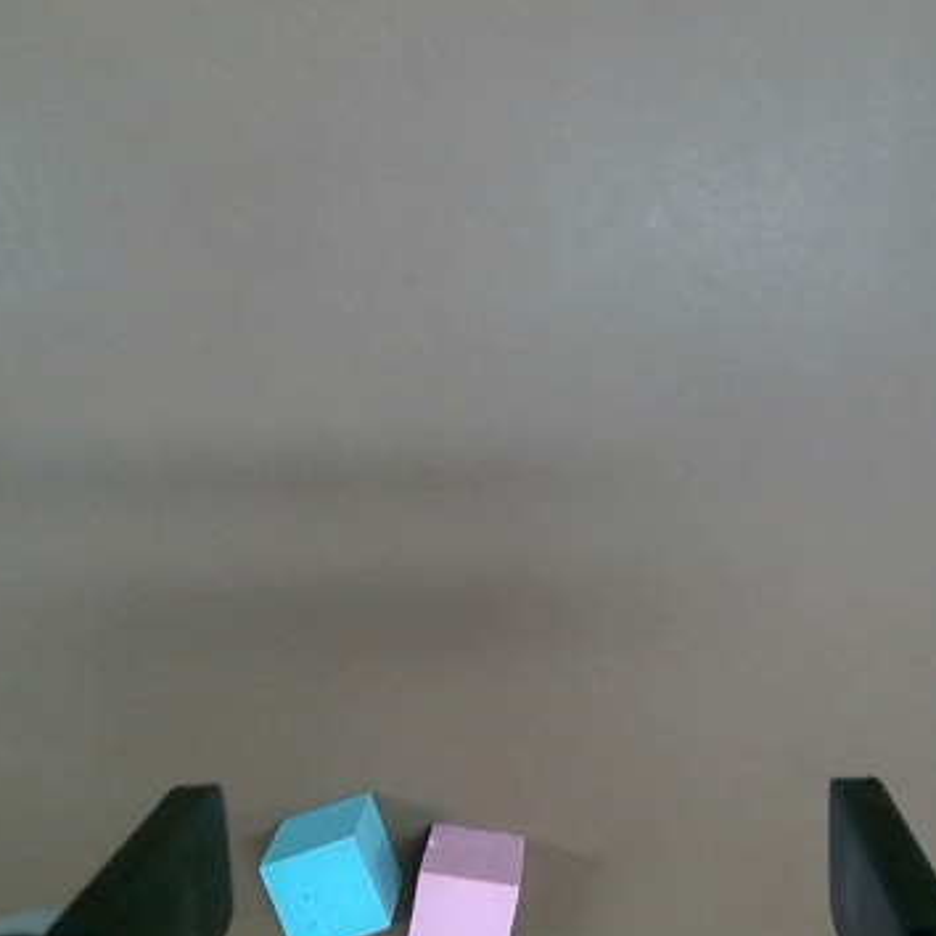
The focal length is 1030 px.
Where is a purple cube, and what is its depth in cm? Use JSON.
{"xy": [471, 868], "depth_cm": 60.3}
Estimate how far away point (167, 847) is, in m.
0.128
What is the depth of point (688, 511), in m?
0.626
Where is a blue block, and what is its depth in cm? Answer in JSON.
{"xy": [331, 865], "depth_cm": 58.7}
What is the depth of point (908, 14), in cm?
59.5
